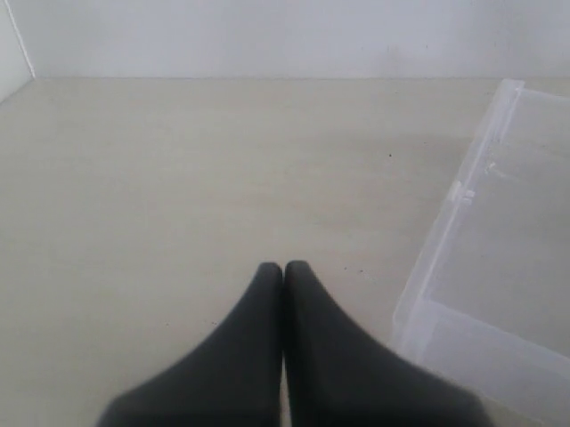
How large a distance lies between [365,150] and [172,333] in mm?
272

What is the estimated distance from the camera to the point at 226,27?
1.868 feet

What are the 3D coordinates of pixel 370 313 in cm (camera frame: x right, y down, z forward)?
(6.0, 8.2, 30.1)

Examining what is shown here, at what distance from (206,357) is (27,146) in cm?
50.6

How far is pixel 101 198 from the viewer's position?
41.3cm

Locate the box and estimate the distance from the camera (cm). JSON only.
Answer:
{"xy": [499, 268], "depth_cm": 32.9}

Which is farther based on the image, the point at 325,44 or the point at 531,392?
the point at 325,44

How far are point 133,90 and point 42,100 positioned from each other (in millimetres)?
116

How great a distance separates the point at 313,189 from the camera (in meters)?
0.415

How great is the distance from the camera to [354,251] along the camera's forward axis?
1.143 ft

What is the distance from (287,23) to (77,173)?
311 millimetres

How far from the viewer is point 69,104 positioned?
57.3 cm

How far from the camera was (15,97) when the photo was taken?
594 millimetres

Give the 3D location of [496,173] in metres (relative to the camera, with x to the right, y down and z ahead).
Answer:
(0.201, -0.019, 0.416)

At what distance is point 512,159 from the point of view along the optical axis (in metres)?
0.432

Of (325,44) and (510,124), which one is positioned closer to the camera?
(510,124)

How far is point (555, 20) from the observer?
0.528 metres

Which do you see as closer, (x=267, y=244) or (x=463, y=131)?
(x=267, y=244)
